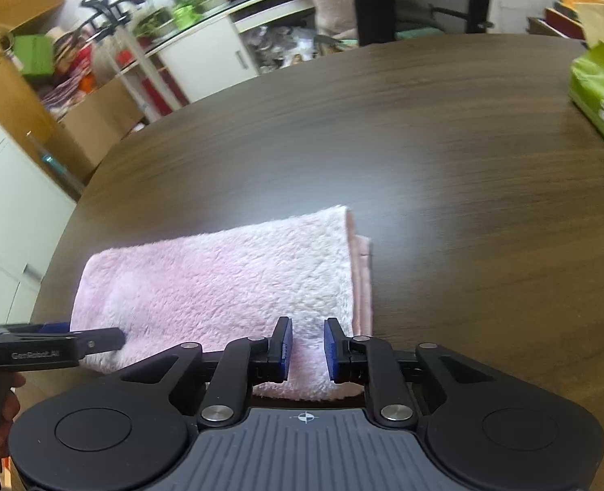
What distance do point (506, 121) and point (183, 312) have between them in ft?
1.052

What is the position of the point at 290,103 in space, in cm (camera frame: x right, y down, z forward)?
(-1.5, -18.0, 35.5)

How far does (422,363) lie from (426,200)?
156 mm

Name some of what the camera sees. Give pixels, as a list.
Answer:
- green packet [603,100]

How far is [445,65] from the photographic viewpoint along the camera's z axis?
1.011ft

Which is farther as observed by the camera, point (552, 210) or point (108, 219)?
point (108, 219)

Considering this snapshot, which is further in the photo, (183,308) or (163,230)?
(163,230)

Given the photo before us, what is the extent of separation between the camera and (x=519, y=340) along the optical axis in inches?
5.28

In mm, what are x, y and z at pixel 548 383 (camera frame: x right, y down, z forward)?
(137, 76, 113)

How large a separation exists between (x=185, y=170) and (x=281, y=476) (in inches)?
14.46

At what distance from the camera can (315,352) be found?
0.470ft

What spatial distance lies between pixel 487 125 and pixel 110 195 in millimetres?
511

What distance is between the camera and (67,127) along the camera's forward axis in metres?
1.033

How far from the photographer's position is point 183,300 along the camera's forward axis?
0.194 metres

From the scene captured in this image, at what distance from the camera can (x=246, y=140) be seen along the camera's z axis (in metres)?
0.337

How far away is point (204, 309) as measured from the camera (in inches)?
7.07

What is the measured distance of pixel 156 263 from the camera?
0.772ft

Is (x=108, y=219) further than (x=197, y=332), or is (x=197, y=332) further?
(x=108, y=219)
